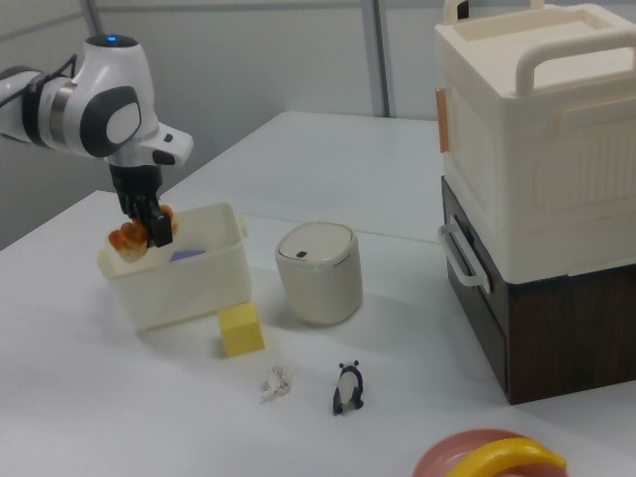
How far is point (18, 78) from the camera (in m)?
0.903
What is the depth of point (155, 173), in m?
1.064
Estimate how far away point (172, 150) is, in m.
1.016
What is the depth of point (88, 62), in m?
0.911
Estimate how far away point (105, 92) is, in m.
0.899
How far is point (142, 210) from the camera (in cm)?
109.8
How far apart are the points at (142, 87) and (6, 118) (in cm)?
17.9
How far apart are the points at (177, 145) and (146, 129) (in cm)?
4.9
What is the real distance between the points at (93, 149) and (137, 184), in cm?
15.0
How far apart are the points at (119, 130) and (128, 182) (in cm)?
14.3
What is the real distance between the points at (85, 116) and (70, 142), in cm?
4.6
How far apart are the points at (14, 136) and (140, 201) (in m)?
0.213
